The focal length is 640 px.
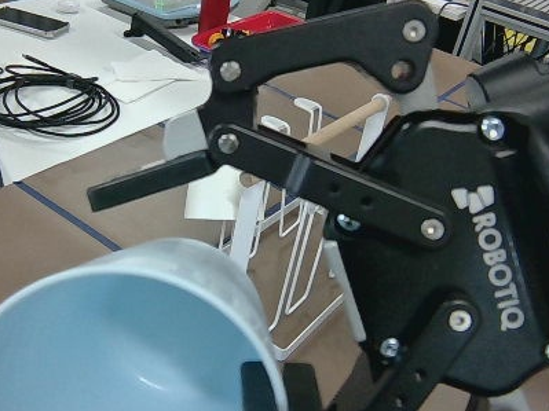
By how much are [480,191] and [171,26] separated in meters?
1.319

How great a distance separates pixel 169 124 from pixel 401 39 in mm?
67

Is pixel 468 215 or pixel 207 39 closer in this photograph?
pixel 468 215

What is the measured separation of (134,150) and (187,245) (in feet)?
2.131

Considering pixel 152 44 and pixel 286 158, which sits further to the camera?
pixel 152 44

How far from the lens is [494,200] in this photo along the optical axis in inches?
6.74

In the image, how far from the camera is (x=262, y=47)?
0.169 metres

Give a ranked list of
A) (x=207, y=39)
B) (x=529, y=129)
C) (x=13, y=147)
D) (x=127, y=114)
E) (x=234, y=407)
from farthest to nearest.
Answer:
(x=207, y=39), (x=127, y=114), (x=13, y=147), (x=234, y=407), (x=529, y=129)

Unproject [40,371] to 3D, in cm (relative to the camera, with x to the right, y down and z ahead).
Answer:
(-6.8, 4.8, 18.5)

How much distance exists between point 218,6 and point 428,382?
128.1 centimetres

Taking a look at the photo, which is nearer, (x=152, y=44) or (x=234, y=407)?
(x=234, y=407)

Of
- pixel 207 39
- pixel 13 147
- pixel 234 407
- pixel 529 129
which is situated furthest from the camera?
pixel 207 39

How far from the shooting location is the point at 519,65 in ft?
0.671

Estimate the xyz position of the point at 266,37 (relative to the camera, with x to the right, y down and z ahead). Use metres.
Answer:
(-0.002, -0.045, 0.168)

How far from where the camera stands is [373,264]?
17.9cm

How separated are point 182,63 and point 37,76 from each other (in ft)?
0.967

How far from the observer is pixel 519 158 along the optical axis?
0.165 m

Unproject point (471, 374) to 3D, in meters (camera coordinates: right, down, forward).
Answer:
(0.054, 0.046, 0.181)

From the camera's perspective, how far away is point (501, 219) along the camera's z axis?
17.2 cm

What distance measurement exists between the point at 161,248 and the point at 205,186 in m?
0.370

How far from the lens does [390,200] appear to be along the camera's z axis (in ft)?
0.549

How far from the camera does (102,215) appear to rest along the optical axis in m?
0.708

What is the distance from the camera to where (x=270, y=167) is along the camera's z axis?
170 mm
